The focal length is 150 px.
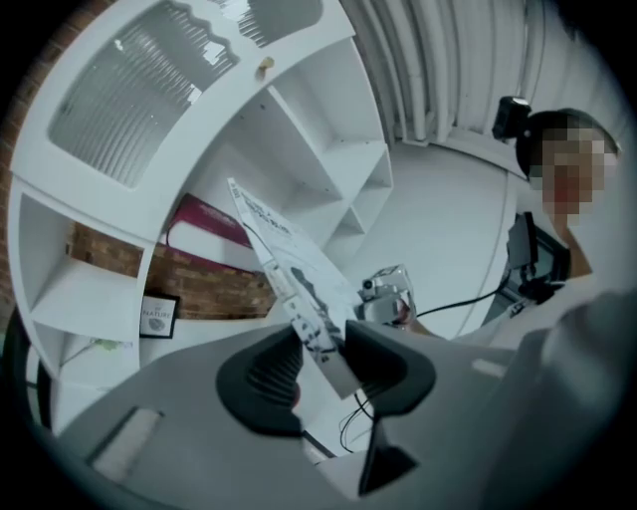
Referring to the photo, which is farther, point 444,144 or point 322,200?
point 444,144

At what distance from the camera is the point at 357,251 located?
3.596 ft

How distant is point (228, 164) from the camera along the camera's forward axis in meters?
0.390

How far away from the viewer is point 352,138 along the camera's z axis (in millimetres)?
579

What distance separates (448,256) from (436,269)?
123 millimetres

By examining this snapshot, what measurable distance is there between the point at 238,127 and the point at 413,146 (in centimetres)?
151.4

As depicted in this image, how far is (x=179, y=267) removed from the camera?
17.59 inches

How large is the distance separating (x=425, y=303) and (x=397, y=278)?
2.659 feet

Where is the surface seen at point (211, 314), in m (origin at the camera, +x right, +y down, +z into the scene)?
(-0.549, 0.337, 0.630)

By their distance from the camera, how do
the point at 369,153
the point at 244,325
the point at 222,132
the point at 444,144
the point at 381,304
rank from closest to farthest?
the point at 381,304 < the point at 222,132 < the point at 369,153 < the point at 244,325 < the point at 444,144

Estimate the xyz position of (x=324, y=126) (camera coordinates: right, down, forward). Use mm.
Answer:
(22, -536, 555)

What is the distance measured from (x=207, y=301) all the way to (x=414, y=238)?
1276 mm

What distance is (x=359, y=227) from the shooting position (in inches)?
27.11

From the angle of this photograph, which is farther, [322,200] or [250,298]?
[250,298]

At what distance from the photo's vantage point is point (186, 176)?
0.163 meters

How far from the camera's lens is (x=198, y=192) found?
0.363 metres

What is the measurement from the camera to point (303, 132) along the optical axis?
11.01 inches

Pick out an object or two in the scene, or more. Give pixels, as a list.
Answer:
- book (284,260)
